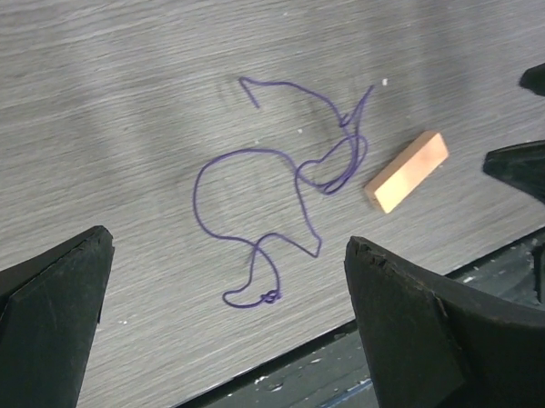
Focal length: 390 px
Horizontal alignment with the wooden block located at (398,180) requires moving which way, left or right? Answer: For the wooden block located at (398,180), it's right.
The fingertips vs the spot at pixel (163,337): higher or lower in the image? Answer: In the image, the fingertips appear higher than the spot at pixel (163,337).
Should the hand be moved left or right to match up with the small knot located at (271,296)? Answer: The answer is right.
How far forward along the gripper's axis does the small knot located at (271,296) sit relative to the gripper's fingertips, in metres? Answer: 0.051 m.
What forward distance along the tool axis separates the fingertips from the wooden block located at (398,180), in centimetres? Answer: Around 12.2 cm to go.
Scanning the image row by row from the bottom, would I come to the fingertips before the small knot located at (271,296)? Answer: No.
